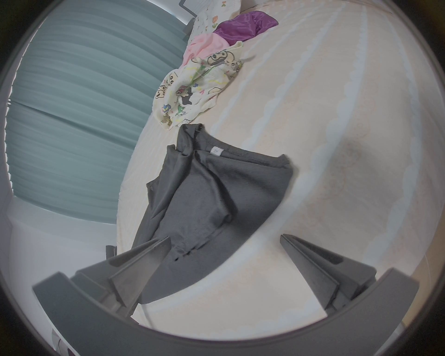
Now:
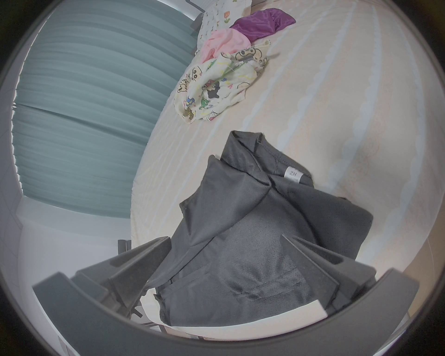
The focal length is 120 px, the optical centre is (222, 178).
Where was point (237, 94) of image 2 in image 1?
[208, 100]
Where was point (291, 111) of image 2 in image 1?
[257, 116]
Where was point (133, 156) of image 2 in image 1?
[121, 160]
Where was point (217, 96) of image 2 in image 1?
[190, 102]
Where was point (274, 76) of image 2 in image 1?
[246, 79]
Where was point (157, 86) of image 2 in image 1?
[148, 90]
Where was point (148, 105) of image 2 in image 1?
[137, 109]
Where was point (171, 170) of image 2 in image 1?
[149, 177]
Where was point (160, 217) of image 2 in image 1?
[138, 224]
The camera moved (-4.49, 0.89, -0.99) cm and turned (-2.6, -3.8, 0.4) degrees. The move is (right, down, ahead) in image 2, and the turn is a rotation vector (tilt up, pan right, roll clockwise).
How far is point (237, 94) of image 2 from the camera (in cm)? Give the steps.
In image 1: (208, 100)
Lens distortion: too large to triangulate
Estimated depth ≈ 21.3 cm
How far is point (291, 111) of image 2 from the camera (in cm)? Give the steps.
In image 1: (257, 116)
Lens distortion: too large to triangulate
Estimated depth ≈ 13.9 cm
